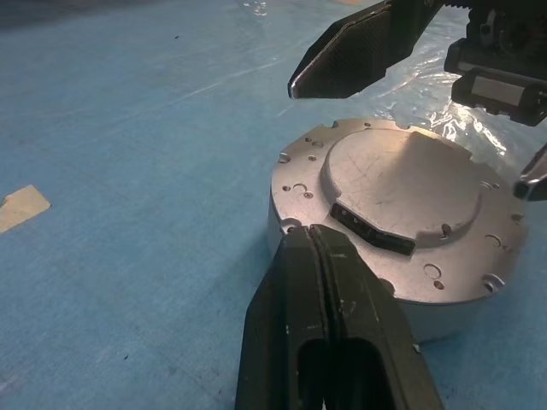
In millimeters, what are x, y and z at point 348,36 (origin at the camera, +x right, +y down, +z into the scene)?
(26, -61, 118)

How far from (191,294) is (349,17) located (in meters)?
0.123

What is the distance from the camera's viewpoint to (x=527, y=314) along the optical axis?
0.459 ft

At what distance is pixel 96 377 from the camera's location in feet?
0.366

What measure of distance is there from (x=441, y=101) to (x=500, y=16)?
187 millimetres

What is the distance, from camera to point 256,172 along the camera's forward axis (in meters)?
0.200

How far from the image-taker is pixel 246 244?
158mm

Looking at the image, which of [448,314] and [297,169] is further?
[297,169]

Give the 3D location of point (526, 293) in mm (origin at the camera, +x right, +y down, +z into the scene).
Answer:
(113, 38, 149)

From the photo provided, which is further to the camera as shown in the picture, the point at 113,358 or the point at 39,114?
the point at 39,114

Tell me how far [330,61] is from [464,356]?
0.120 m

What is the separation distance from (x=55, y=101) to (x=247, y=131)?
0.510 feet

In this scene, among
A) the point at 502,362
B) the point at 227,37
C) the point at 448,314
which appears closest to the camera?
the point at 448,314

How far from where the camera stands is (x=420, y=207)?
0.371 ft

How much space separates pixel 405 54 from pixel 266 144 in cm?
10.6

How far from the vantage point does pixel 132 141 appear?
0.719ft

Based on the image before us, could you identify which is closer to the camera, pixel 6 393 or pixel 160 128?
pixel 6 393

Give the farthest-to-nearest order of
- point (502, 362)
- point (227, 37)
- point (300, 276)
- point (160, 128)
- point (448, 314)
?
point (227, 37) → point (160, 128) → point (502, 362) → point (448, 314) → point (300, 276)

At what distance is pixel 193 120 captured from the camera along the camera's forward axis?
243 mm

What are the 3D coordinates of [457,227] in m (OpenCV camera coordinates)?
(0.059, 0.006, 0.108)

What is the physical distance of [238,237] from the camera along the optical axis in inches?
6.34

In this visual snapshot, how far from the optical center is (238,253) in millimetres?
154

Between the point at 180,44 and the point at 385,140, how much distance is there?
1.012 ft
